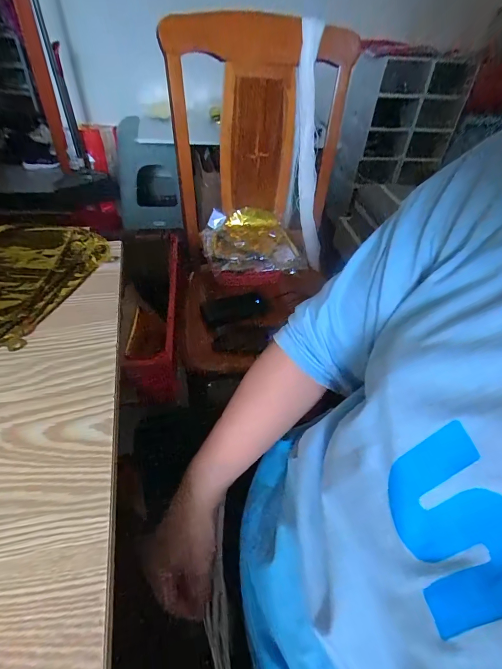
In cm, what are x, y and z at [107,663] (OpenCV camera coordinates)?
(-7.6, 17.3, 18.9)

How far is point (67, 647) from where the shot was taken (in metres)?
0.19

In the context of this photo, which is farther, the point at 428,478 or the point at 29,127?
the point at 29,127

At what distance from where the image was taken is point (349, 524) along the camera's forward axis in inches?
9.51

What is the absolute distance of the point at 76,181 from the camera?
218.8 centimetres

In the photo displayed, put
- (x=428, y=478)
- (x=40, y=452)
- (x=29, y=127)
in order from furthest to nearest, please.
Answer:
(x=29, y=127) → (x=40, y=452) → (x=428, y=478)

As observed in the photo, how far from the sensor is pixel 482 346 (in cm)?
18.6

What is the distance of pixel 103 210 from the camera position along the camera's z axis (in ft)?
7.89

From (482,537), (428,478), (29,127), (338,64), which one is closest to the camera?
(482,537)

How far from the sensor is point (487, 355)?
0.18 meters

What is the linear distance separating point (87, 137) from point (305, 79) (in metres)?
1.23

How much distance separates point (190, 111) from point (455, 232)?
2.17 metres

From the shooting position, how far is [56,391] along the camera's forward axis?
0.30 meters

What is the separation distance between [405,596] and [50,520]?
0.713 ft

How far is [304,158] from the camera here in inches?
41.97

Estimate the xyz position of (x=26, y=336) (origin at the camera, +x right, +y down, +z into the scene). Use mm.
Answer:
(-215, 2, 345)

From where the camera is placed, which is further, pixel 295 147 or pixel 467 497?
pixel 295 147

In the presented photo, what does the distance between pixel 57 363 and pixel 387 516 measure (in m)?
0.29

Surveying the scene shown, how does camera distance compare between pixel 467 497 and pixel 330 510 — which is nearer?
pixel 467 497

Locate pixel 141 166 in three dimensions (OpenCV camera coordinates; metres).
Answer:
(-0.585, -0.895, 1.914)

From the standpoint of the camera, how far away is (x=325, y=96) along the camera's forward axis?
1.00 metres

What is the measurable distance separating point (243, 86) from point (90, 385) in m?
0.93

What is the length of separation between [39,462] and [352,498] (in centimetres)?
22.3
